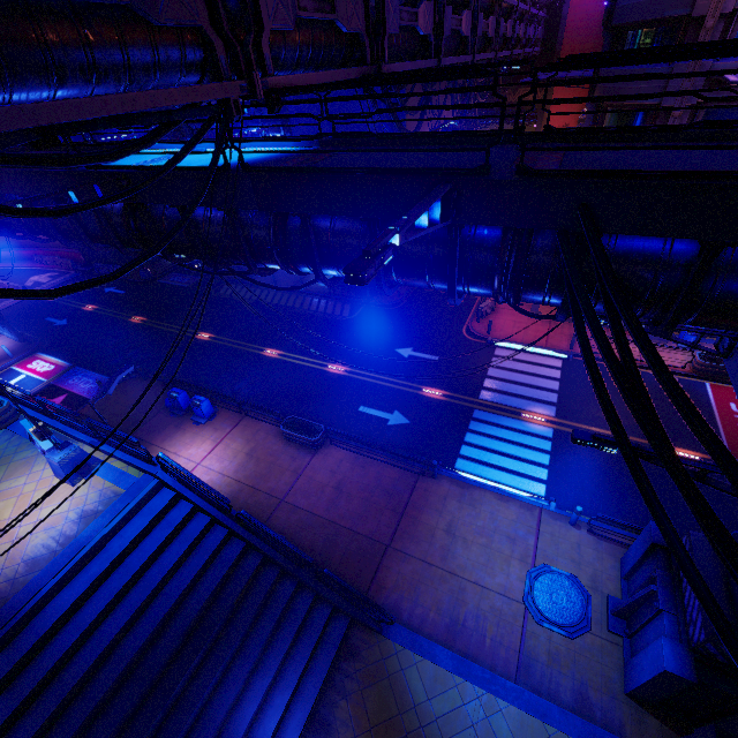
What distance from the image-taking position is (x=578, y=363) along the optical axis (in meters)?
21.5

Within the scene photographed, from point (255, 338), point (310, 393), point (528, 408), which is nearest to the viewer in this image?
point (528, 408)

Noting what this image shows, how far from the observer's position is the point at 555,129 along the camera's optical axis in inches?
308

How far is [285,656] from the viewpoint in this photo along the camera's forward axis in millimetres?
11039

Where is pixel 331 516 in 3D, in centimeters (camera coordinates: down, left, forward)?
(608, 155, 1525)

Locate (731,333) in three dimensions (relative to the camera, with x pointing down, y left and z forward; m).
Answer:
(-0.82, -8.46, 8.61)

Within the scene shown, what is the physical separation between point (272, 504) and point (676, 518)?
52.7ft

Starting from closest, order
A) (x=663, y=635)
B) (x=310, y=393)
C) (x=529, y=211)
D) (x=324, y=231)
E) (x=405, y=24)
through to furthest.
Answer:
(x=529, y=211), (x=324, y=231), (x=663, y=635), (x=405, y=24), (x=310, y=393)

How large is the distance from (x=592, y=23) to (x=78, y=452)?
48582mm

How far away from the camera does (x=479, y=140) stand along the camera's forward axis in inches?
328

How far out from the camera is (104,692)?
9109 mm

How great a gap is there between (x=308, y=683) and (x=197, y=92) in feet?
47.3

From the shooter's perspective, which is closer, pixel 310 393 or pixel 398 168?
pixel 398 168

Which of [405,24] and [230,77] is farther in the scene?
[405,24]

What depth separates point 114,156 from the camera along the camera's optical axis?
5230 mm

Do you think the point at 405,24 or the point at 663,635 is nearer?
the point at 663,635

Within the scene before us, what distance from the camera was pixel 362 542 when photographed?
46.9ft

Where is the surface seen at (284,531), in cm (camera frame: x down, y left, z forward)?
(655, 343, 1492)

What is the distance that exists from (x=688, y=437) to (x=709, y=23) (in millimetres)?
17328

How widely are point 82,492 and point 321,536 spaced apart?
8283mm

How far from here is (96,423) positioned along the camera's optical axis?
12109mm

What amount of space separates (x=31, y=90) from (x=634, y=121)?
79.9 ft

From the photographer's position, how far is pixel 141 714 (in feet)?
30.5
